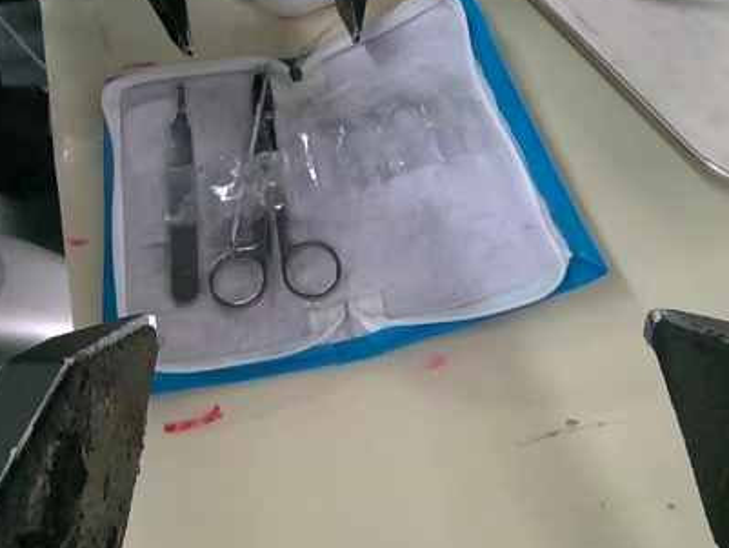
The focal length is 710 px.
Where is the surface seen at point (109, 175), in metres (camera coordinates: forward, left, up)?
(0.288, 0.104, 0.040)

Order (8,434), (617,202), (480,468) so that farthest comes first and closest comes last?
(617,202)
(480,468)
(8,434)

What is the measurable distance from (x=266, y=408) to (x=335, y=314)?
4.2cm

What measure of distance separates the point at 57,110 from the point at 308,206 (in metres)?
0.144

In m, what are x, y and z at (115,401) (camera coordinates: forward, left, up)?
(0.083, 0.029, -0.015)

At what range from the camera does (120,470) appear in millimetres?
84

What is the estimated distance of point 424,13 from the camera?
337 millimetres

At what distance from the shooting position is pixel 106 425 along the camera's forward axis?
79mm

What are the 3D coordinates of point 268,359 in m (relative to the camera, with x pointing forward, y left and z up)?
(0.236, 0.032, -0.029)

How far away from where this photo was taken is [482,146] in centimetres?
29.2

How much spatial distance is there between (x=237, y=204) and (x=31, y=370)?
0.709 feet

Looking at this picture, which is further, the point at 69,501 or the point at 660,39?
the point at 660,39

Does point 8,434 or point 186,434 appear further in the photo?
point 186,434

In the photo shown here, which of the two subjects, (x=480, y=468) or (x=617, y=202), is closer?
(x=480, y=468)

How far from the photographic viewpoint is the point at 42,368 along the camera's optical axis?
69mm

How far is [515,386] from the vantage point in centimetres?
24.1

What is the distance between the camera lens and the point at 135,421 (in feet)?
0.301

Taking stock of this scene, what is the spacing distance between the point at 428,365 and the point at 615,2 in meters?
0.227

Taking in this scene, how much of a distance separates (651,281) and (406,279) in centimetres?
9.1

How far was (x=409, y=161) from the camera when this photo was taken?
295mm

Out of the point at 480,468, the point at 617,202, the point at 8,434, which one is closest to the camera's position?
the point at 8,434

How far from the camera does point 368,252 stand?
0.271m

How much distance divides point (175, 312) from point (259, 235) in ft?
0.146
